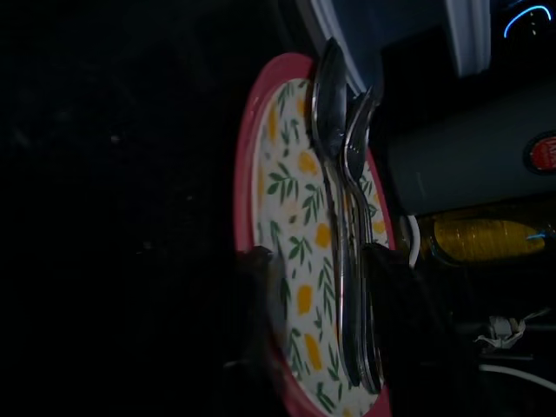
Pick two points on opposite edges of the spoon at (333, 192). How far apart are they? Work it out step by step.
Physical size ~ 17.1 cm
Edges: (325, 45), (343, 369)
Apparent size = sqrt((343 - 325)**2 + (369 - 45)**2) = 324 px
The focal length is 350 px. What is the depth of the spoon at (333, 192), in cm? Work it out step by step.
Distance = focal length * physical size / apparent size = 350 * 17.1 / 324 = 18.5 cm
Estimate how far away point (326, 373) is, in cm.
16.3
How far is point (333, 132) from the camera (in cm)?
20.1
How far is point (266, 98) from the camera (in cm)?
15.1
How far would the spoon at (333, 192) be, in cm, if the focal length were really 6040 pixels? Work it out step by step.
Distance = focal length * physical size / apparent size = 6040 * 17.1 / 324 = 318.8 cm
